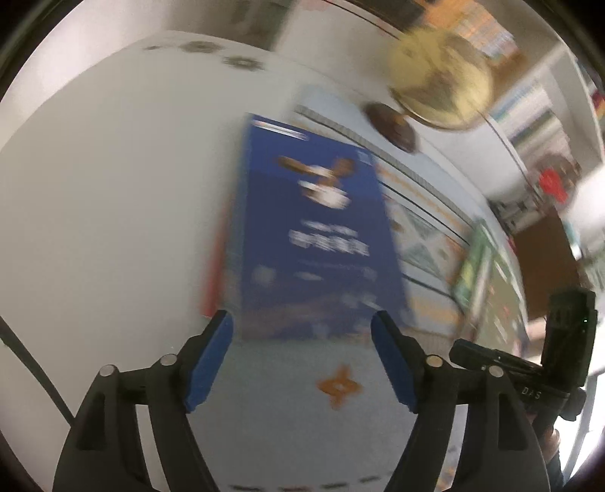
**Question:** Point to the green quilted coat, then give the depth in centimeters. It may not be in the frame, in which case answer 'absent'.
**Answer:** absent

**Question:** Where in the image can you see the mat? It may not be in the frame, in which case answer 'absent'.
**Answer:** column 340, row 386

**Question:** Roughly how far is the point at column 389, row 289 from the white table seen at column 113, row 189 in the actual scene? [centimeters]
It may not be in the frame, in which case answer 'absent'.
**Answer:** The actual distance between the point at column 389, row 289 and the white table seen at column 113, row 189 is close to 26.9 cm.

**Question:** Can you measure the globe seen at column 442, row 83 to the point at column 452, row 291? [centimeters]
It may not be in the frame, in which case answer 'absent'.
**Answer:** The globe seen at column 442, row 83 and the point at column 452, row 291 are 30.5 cm apart.

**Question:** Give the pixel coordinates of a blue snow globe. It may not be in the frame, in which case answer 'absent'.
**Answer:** absent

